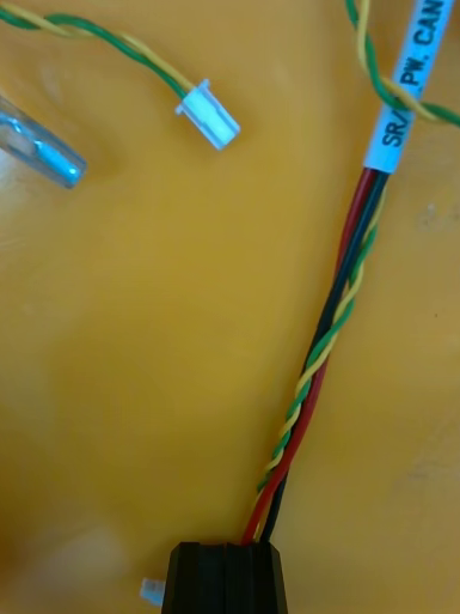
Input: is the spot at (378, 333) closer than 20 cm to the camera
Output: Yep.
